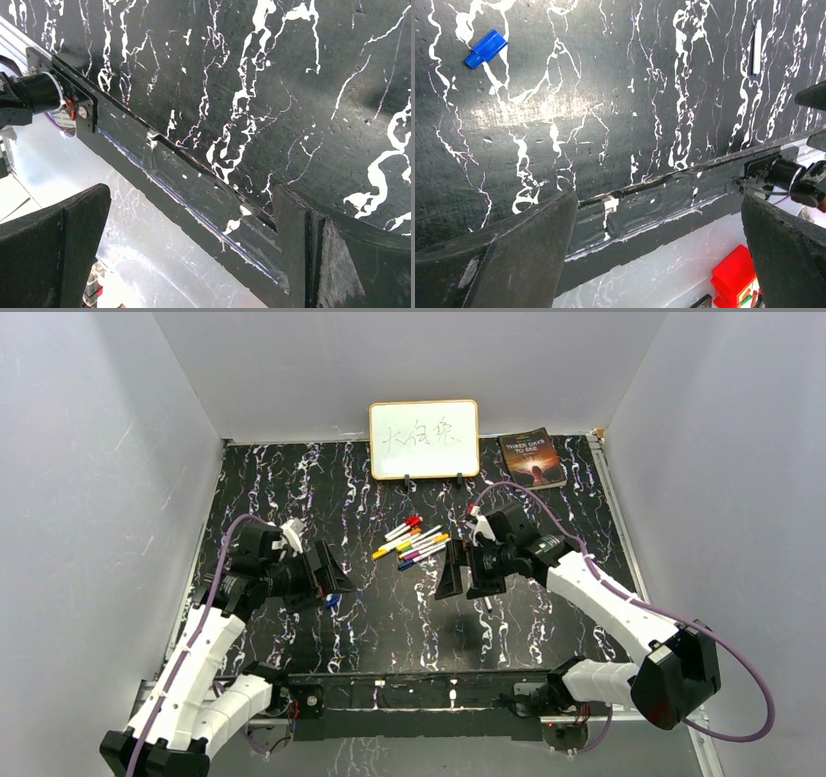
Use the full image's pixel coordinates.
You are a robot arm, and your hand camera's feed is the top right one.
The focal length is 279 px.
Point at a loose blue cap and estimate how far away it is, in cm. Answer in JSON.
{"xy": [485, 49], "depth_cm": 21.4}
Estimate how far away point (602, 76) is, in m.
0.29
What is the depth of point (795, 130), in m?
0.62
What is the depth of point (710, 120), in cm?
42.5
